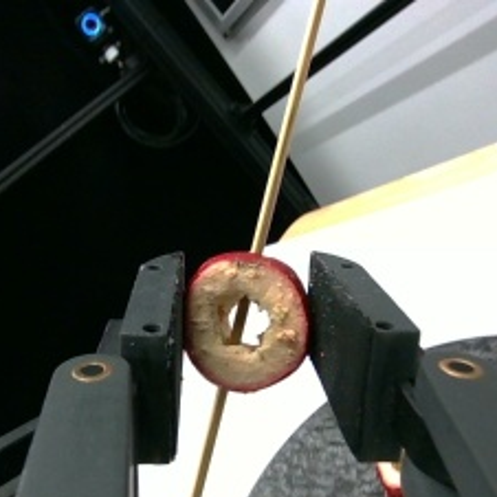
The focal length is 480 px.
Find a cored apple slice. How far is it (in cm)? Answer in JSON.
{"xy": [243, 368], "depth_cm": 8.9}
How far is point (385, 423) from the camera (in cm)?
7.6
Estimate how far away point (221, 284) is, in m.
0.09
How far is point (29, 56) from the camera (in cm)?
138.2
